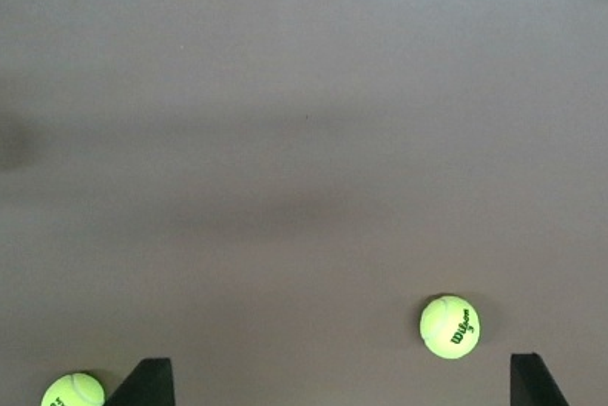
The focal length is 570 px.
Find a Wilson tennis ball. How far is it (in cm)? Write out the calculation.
Location: (451, 319)
Endpoints: (450, 295), (450, 359)
Size in pixels = 359 − 295 = 64 px
Physical size ≈ 7.0 cm
Depth = focal length × physical size / size in pixels = 570 × 7.0 / 64 = 62.3 cm
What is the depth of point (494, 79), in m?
0.625
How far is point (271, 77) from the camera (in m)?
0.627
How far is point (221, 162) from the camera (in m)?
0.651
